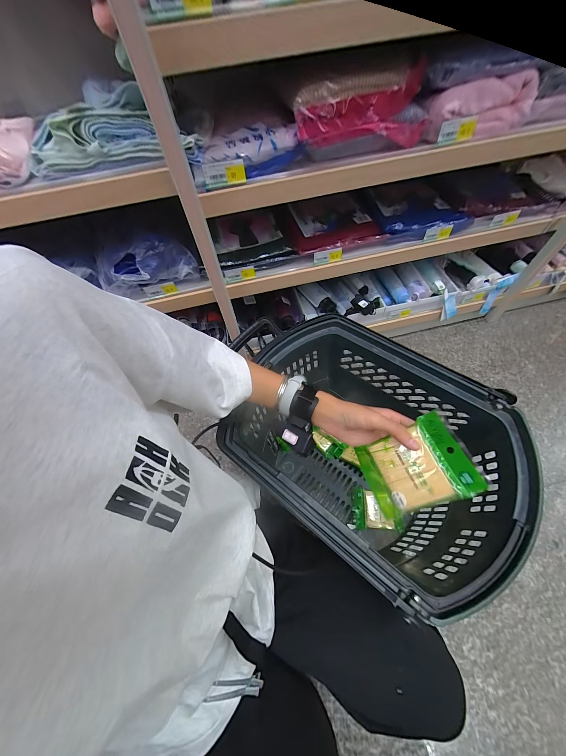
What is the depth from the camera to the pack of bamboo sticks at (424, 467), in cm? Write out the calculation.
Edges: (372, 493), (464, 448)
Actual size across the view ~ 12.4 cm
Apparent size = sqrt((464 - 372)**2 + (493 - 448)**2) = 102 px
Focal length ~ 260 px
Distance = focal length * actual size / apparent size = 260 * 12.4 / 102 = 31.6 cm
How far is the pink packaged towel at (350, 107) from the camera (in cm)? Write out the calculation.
Edges: (292, 110), (421, 85)
Actual size across the view ~ 24.4 cm
Apparent size = sqrt((421 - 292)**2 + (110 - 85)**2) = 131 px
Distance = focal length * actual size / apparent size = 260 * 24.4 / 131 = 48.4 cm
